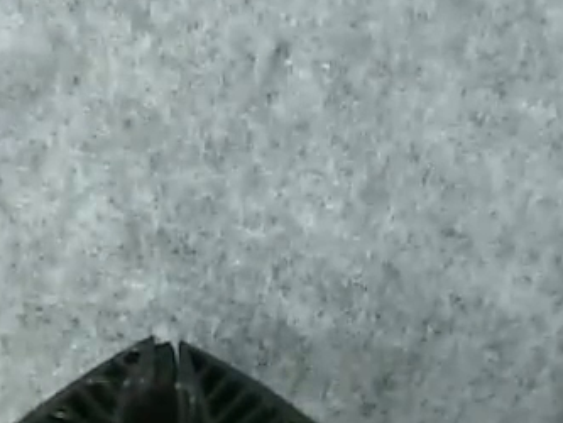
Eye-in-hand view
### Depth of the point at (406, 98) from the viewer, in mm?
approx. 141 mm

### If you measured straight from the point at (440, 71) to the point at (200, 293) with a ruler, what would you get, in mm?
approx. 59 mm

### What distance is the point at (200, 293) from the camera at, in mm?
approx. 136 mm

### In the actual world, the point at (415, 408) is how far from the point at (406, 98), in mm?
approx. 55 mm

